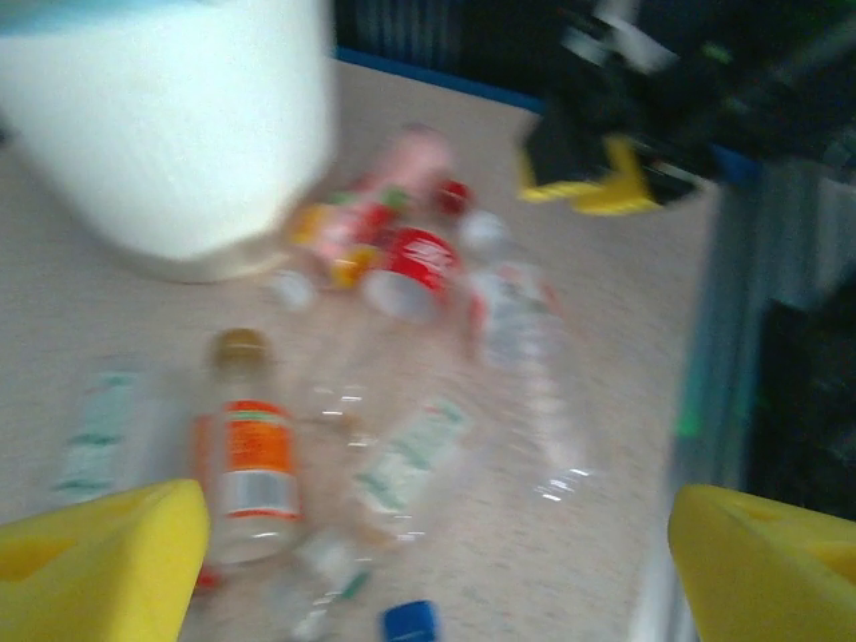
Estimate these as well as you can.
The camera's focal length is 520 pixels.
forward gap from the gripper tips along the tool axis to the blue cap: 10cm
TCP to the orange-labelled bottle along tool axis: 16cm
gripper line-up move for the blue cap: Left 1cm, down 19cm
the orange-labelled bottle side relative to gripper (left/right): Left
